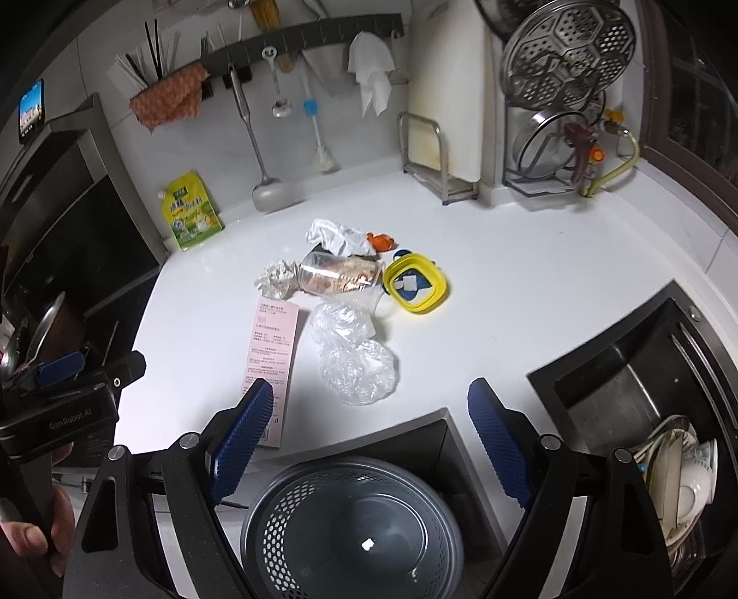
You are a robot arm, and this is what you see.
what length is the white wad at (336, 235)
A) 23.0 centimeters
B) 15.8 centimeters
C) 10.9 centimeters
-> C
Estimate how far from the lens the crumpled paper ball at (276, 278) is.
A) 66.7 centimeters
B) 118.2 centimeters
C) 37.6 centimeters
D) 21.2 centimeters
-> C
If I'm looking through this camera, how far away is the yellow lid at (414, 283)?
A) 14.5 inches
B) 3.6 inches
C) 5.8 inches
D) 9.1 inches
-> A
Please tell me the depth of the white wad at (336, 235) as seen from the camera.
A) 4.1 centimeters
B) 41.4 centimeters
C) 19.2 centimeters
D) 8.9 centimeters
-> B
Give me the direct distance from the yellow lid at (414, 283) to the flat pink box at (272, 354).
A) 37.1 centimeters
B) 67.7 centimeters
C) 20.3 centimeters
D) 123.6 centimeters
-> C
